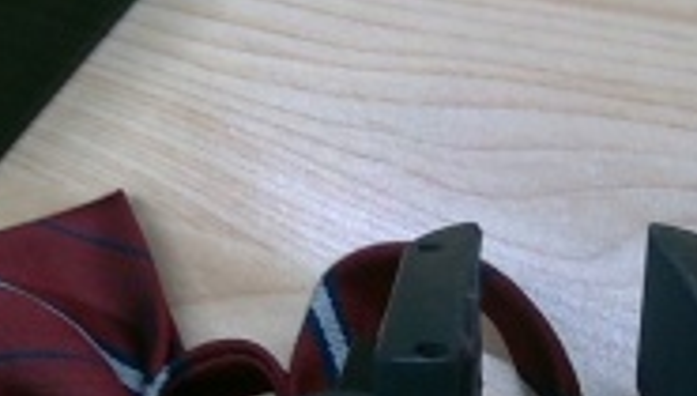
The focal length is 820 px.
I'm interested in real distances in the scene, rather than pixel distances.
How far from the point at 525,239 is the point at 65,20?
99 mm

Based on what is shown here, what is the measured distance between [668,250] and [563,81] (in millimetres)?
68

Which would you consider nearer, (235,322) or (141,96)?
(235,322)

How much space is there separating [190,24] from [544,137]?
0.08 meters

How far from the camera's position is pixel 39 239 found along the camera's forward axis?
0.15 m

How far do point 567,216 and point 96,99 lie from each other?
0.10m

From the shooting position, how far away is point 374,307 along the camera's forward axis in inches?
4.05

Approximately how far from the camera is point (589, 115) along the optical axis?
0.14m

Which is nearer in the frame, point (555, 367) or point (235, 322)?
point (555, 367)

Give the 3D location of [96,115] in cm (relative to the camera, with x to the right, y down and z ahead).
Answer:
(-4.8, -1.6, 17.3)

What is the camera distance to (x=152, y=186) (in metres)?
0.16

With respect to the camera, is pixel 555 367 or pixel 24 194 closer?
pixel 555 367

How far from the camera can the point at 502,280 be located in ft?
0.40

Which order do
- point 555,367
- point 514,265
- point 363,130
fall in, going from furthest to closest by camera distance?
1. point 363,130
2. point 514,265
3. point 555,367

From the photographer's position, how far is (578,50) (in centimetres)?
15.3

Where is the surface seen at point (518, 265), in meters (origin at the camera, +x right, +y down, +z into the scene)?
(0.028, 0.011, 0.133)

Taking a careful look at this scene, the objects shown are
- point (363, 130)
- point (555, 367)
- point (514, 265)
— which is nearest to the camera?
point (555, 367)

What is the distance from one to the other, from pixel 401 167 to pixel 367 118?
1.3 centimetres

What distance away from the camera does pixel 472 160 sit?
14.6 cm

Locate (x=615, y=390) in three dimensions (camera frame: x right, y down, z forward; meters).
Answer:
(0.041, 0.029, 0.118)

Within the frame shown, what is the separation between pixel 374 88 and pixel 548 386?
0.232ft

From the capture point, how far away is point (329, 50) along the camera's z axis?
0.550 ft

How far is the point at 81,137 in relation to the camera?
170 mm
